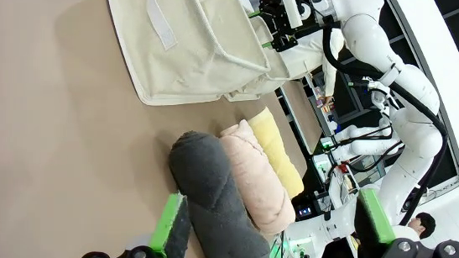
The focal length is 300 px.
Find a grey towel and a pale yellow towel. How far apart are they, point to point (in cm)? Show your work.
Grey towel: at (236, 249), depth ≈ 35.5 cm
Pale yellow towel: at (263, 126), depth ≈ 69.1 cm
Offset in the image plane ≈ 14.5 cm
Depth offset = 69.1 − 35.5 = 33.6 cm
Total distance = √(offset in the image plane² + depth offset²) = √(14.5² + 33.6²) = 36.6 cm
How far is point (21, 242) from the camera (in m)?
0.159
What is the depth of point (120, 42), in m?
0.393
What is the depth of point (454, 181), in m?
4.058
